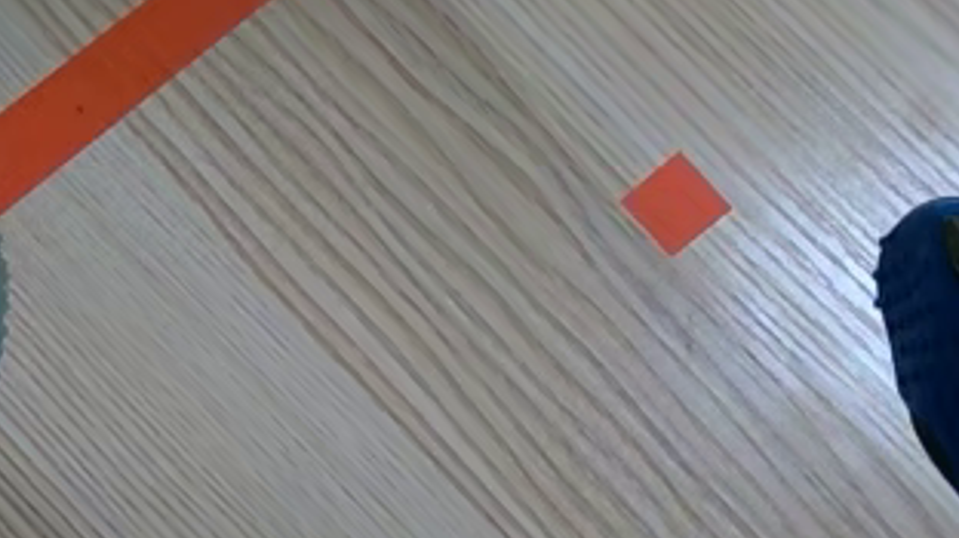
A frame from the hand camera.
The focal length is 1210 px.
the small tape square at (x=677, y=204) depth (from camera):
29.8 cm
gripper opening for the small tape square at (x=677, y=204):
2.0 cm
